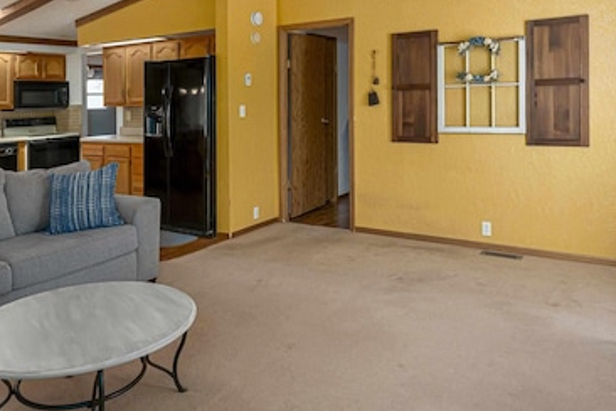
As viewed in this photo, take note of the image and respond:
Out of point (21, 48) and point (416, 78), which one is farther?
point (21, 48)

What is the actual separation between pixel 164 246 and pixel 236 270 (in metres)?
1.17

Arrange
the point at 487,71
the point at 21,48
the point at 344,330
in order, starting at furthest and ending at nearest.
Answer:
the point at 21,48 → the point at 487,71 → the point at 344,330

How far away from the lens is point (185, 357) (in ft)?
10.0

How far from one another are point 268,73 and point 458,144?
2104 mm

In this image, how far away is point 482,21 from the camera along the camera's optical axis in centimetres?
531

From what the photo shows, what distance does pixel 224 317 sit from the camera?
367 centimetres

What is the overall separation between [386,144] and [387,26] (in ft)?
3.64

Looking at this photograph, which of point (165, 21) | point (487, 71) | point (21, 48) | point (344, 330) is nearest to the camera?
point (344, 330)

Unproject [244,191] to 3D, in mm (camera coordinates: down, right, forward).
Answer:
(-143, -644, 6010)

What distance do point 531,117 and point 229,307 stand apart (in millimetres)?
3043

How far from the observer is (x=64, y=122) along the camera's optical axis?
8.45 metres

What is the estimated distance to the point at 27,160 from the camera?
7.55 metres

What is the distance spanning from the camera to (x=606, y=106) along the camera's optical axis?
4908 millimetres

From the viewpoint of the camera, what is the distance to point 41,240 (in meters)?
3.63

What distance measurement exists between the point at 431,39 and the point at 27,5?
168 inches

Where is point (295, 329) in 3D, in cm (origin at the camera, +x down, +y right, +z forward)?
(72, -8, 352)

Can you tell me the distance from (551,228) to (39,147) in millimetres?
6149

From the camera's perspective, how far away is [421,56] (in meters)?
5.62

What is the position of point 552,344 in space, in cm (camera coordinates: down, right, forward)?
(75, 131, 338)

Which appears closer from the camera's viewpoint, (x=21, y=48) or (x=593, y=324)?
(x=593, y=324)

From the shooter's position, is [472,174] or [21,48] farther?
[21,48]

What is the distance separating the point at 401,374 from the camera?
2.97m
